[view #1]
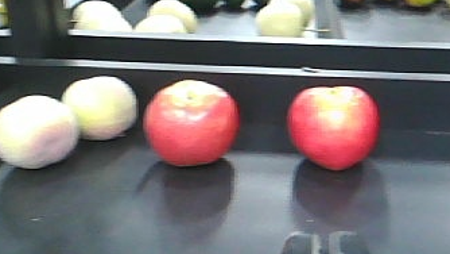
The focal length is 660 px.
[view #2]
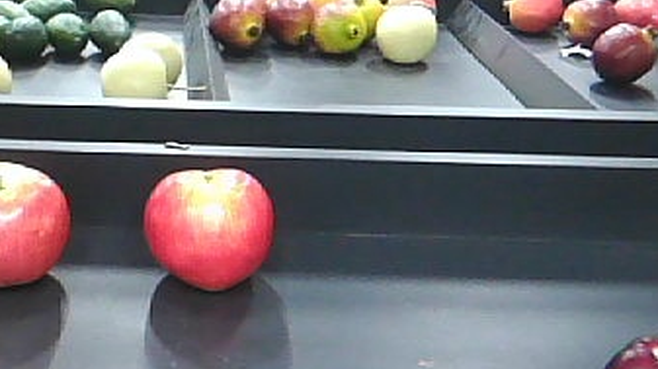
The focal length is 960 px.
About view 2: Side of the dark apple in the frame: left.
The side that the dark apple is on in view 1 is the right.
